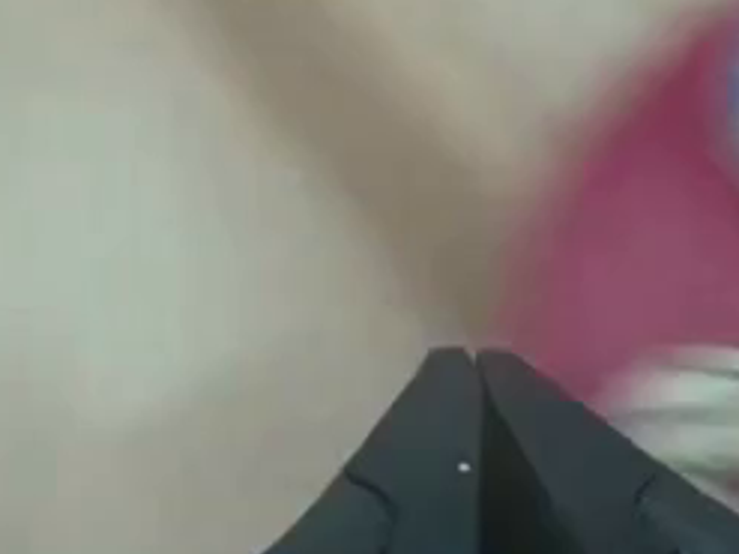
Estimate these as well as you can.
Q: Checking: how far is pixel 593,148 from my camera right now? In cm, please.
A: 20.4
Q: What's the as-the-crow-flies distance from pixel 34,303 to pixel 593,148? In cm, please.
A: 12.1
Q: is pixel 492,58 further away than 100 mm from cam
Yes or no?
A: Yes
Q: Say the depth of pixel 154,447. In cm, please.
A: 19.2
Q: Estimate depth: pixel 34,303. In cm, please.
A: 20.3
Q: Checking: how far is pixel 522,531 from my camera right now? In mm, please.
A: 81
